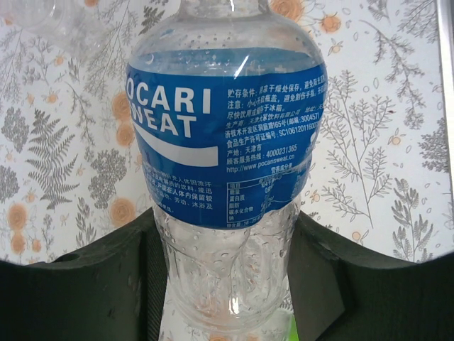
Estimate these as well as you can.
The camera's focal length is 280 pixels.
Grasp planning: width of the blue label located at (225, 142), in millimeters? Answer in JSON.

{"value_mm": 53}

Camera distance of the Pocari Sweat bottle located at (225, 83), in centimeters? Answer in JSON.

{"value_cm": 6.3}

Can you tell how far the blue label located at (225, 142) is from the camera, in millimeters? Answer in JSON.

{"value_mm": 69}

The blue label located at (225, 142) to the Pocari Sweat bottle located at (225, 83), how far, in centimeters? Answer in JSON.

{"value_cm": 1.4}

